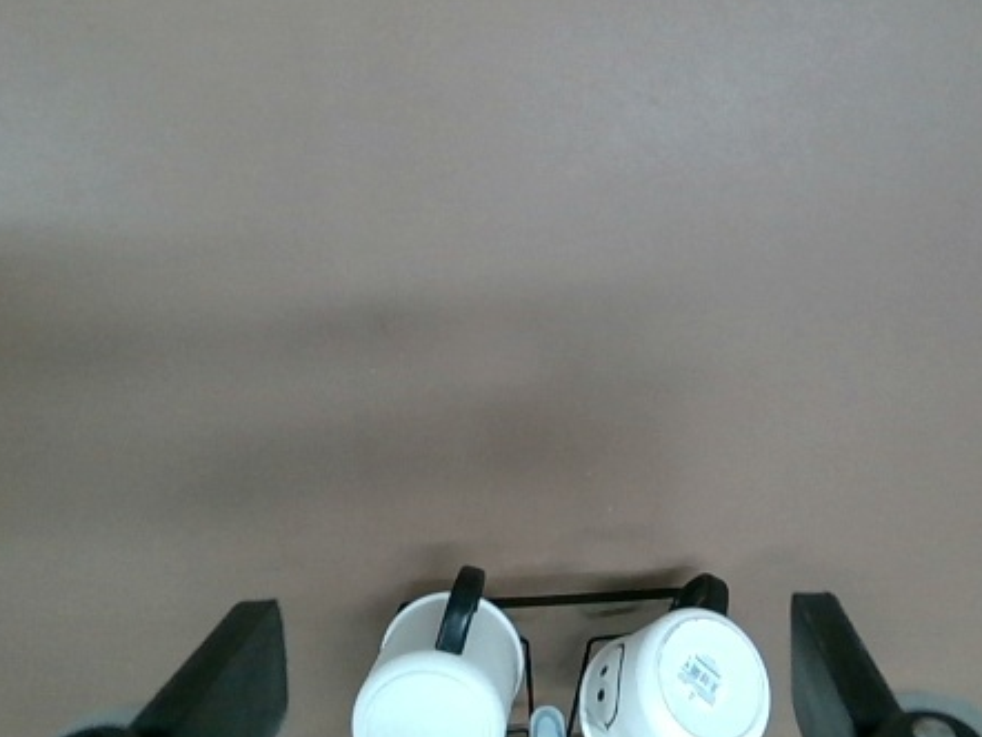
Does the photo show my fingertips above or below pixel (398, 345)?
Below.
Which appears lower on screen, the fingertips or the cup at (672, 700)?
The cup at (672, 700).
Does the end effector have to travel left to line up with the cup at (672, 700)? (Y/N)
N
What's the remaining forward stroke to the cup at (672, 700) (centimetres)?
Approximately 28.4 cm.
